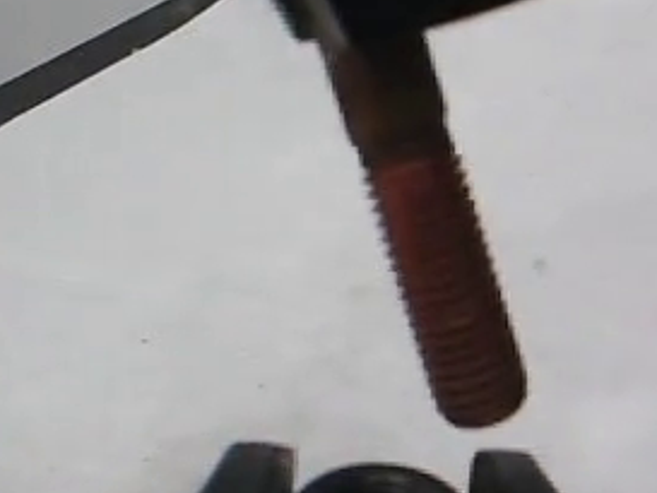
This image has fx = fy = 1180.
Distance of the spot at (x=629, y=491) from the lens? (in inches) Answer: Approximately 14 inches.
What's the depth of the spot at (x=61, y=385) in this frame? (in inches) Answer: Approximately 18 inches.
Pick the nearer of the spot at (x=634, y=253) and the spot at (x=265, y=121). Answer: The spot at (x=634, y=253).
